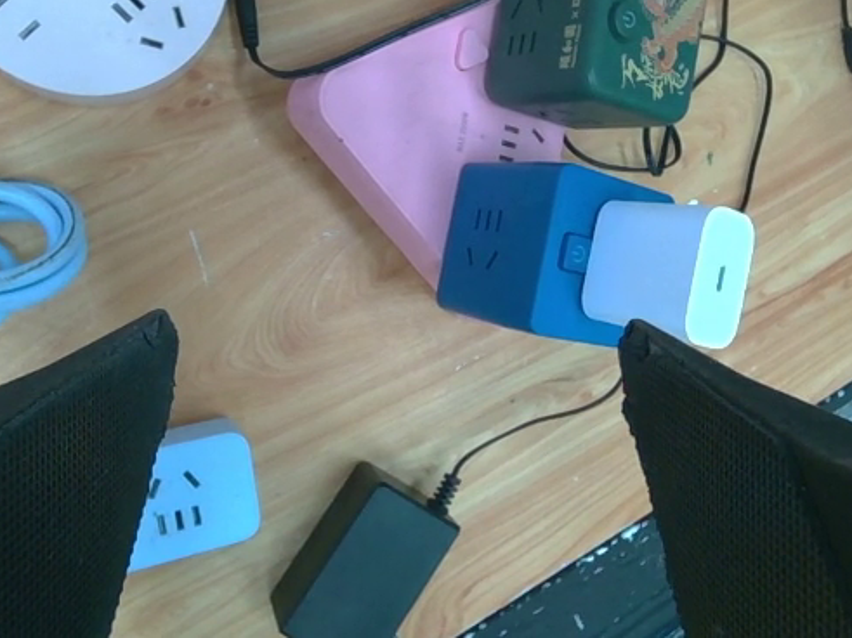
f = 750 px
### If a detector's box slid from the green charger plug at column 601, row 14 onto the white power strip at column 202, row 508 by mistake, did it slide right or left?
Left.

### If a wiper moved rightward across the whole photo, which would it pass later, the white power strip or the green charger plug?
The green charger plug.

